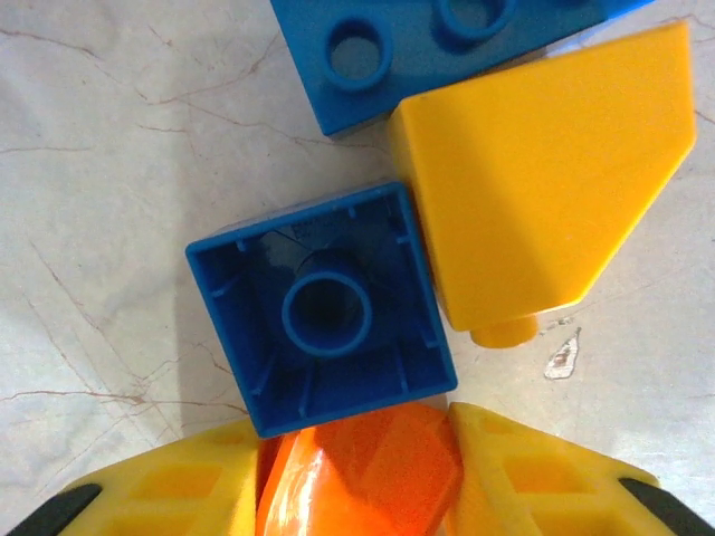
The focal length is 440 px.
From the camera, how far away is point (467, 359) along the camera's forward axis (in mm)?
89

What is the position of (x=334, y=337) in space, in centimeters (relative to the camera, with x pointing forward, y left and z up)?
(7.0, 0.3, -1.1)

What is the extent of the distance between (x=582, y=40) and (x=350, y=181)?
46 mm

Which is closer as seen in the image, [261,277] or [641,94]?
[641,94]

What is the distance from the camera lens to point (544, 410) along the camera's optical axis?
0.092m

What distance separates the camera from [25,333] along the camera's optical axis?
0.290ft

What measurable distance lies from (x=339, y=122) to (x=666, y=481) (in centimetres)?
10.4

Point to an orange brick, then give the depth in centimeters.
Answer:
(369, 475), 7.9 centimeters

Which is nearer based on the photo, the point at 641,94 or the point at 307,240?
the point at 641,94

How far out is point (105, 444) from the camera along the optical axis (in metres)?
0.095

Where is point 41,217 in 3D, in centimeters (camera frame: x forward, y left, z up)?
(8.3, 5.9, 1.0)

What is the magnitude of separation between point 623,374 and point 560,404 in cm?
1.4

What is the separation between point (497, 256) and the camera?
5.3cm

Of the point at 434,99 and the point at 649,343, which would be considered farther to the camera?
the point at 649,343

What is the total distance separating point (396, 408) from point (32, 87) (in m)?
0.088

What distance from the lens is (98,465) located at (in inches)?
3.78

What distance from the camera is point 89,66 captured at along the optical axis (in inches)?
3.01

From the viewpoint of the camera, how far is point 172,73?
7.7 centimetres
